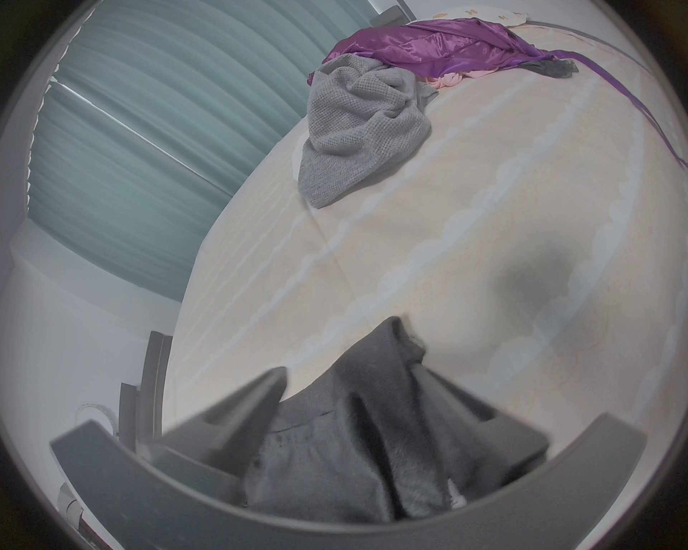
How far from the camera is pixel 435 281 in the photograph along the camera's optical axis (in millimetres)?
104

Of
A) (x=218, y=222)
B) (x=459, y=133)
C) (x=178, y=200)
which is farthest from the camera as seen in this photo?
(x=178, y=200)

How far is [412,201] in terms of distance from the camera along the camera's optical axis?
5.38 inches

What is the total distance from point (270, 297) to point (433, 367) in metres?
0.182

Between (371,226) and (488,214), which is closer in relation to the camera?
(488,214)

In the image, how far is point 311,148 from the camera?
200 millimetres

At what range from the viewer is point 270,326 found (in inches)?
7.40

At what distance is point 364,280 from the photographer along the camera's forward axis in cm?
13.7

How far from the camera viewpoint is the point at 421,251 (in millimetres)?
117

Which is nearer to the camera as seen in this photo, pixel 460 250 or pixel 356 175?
pixel 460 250

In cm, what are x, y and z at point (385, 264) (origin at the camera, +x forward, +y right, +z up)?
(13.1, 3.0, 0.8)

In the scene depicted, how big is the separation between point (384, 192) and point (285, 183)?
0.280 metres

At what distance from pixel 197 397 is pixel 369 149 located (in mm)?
472

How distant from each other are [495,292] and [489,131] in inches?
5.89

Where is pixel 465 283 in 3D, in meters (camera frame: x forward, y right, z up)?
(0.093, 0.068, -0.004)

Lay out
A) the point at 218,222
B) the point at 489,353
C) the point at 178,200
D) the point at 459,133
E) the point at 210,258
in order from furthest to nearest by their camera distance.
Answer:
1. the point at 178,200
2. the point at 218,222
3. the point at 210,258
4. the point at 459,133
5. the point at 489,353

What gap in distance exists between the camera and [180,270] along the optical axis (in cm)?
159.1

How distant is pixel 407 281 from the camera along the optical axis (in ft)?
0.378

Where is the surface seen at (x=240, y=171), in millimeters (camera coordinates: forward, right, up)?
(1164, -770, 773)

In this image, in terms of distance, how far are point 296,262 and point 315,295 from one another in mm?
58

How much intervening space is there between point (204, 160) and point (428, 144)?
154.2 cm

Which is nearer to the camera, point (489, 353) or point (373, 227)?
point (489, 353)

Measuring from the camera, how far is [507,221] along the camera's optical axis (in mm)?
87
